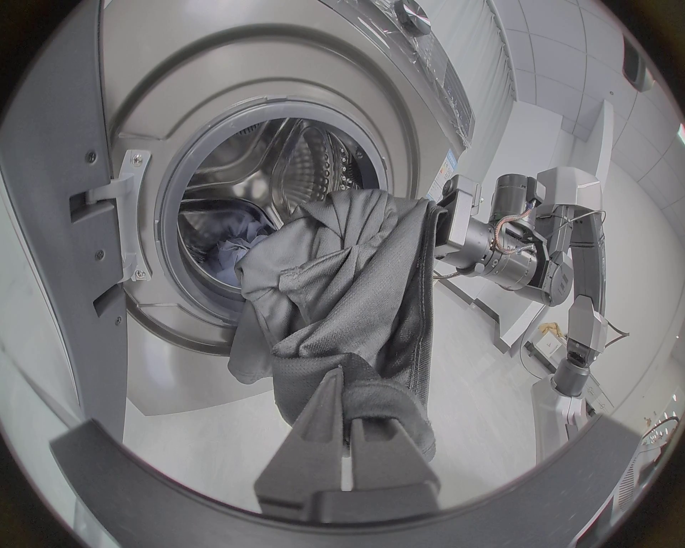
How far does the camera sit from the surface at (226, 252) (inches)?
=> about 13.7 inches
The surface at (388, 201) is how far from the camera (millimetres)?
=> about 147 millimetres
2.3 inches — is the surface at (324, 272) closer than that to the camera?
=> no
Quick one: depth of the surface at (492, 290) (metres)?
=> about 2.029 metres
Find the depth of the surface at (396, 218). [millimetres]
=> about 141 millimetres
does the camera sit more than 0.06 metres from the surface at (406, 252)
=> yes
